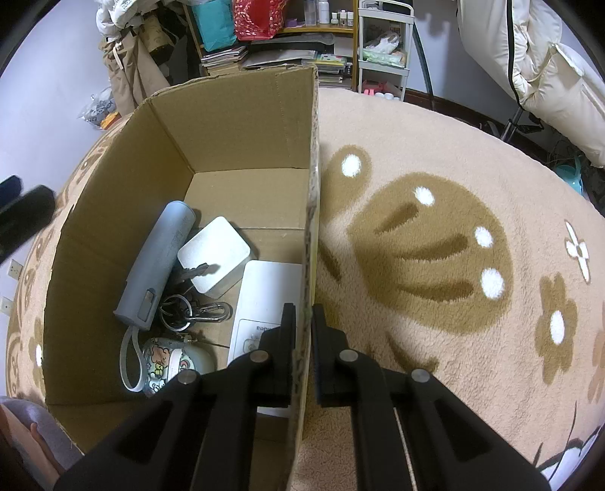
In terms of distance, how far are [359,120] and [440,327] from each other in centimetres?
25.9

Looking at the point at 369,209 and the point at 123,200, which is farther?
the point at 369,209

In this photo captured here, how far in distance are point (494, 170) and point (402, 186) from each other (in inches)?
6.44

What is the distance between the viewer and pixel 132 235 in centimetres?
15.0

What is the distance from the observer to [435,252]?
0.18 meters

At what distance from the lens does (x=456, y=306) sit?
6.13 inches

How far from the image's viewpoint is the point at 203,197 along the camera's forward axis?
217 mm

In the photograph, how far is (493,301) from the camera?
0.494ft

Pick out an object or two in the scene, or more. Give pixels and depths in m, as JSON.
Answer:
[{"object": "grey cylinder case", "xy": [159, 264], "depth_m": 0.154}, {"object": "cartoon-print case", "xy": [170, 363], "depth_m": 0.129}, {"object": "open cardboard box", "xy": [242, 125], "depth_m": 0.172}, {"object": "white square box", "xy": [216, 253], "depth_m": 0.168}, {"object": "carabiner", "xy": [200, 312], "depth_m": 0.166}, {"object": "beige rug", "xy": [435, 159], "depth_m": 0.226}]

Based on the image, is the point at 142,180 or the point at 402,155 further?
the point at 402,155

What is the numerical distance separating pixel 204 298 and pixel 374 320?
0.13 meters

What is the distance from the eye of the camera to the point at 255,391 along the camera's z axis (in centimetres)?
6.4

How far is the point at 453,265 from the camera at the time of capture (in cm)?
17.0

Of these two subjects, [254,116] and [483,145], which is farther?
[483,145]

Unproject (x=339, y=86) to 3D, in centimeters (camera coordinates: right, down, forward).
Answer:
(17.0, -72.3, 83.1)

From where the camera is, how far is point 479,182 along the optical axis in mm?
207

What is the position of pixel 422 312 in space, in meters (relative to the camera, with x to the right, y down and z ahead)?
(0.094, 0.047, 0.158)

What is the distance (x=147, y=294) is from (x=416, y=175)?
0.880 ft
